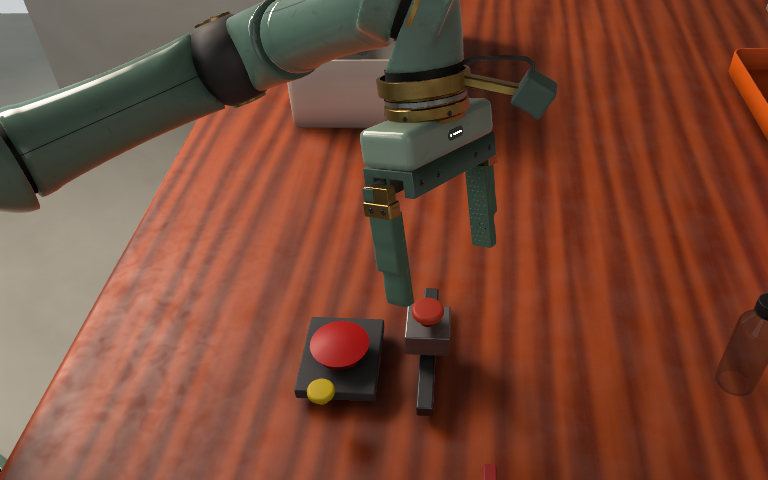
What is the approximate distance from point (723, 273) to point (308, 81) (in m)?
0.689

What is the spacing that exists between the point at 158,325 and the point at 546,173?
61.2cm

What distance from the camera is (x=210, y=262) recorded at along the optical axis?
0.954 meters

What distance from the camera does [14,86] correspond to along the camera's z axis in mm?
2999

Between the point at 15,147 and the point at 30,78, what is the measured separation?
2.817m

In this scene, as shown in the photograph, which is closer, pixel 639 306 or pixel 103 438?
pixel 103 438

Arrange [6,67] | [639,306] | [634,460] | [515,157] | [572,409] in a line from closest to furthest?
1. [634,460]
2. [572,409]
3. [639,306]
4. [515,157]
5. [6,67]

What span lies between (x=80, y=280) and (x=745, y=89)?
179.8cm

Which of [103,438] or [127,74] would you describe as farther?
[103,438]

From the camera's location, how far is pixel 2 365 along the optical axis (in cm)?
181.5

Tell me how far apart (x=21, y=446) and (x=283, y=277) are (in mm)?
359

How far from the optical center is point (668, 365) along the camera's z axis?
2.567ft

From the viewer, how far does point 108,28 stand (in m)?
2.603

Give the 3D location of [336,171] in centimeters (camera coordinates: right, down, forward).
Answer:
(-7.6, -11.0, 110.1)

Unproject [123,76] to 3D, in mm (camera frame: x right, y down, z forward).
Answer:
(-245, -154, 645)

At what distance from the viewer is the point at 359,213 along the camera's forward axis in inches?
40.06

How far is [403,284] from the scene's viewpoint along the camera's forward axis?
509mm

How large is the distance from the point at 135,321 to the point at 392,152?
539 millimetres

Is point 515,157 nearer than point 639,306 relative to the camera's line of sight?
No

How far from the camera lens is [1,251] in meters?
2.166

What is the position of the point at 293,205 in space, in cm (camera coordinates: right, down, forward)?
(-13.7, -5.2, 104.0)

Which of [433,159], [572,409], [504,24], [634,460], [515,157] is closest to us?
[433,159]

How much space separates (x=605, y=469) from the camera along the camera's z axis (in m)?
0.691
